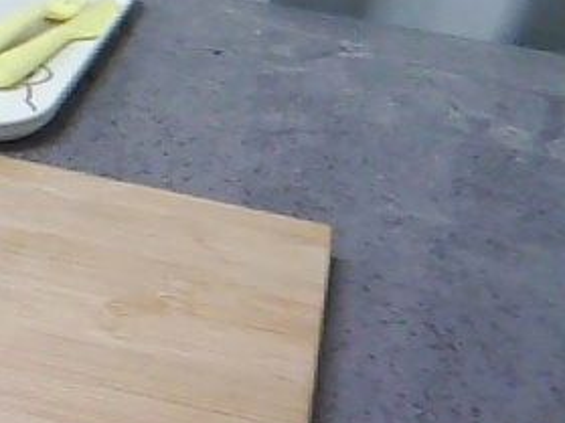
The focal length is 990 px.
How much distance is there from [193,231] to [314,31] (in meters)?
0.33

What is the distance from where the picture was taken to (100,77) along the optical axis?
54.9cm

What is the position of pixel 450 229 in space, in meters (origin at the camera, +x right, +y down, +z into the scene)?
(0.075, 0.009, 0.463)

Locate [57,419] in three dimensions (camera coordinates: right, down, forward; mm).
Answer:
(-64, 60, 278)

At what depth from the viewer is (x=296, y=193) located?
1.537ft

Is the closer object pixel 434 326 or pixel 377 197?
pixel 434 326

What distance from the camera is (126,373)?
0.991ft

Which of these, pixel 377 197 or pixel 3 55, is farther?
pixel 3 55

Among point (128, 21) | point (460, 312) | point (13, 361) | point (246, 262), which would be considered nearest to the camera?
point (13, 361)

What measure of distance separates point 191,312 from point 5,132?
6.50 inches

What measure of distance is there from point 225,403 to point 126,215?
0.11 metres

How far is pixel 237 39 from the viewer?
2.122 feet

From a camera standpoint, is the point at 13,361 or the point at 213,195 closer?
the point at 13,361

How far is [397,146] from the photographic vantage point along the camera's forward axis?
0.54m

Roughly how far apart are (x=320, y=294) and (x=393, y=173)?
0.518ft

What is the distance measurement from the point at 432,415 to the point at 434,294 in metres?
0.08

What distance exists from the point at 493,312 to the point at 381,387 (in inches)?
3.15

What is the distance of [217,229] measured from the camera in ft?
1.28

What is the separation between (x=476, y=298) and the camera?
415 mm

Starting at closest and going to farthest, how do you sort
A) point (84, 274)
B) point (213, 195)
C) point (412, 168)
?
point (84, 274) < point (213, 195) < point (412, 168)

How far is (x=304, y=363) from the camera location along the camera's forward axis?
0.33m

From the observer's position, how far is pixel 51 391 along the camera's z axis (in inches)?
11.32

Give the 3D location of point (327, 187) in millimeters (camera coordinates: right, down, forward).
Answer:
(21, -11, 481)
